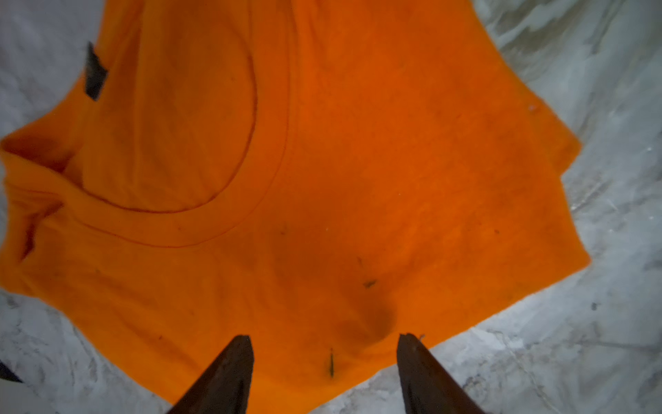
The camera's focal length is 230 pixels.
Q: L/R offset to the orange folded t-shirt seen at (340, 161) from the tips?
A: Something like 0.5 cm to the right.
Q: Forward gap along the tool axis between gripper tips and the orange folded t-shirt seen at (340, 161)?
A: Still 3.2 cm.
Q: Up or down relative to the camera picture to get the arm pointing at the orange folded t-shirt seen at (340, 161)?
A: Up, in the camera frame.
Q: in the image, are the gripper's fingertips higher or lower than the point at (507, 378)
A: The gripper's fingertips are higher in the image.
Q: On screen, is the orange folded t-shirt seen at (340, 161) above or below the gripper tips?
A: In the picture, the orange folded t-shirt seen at (340, 161) is above the gripper tips.
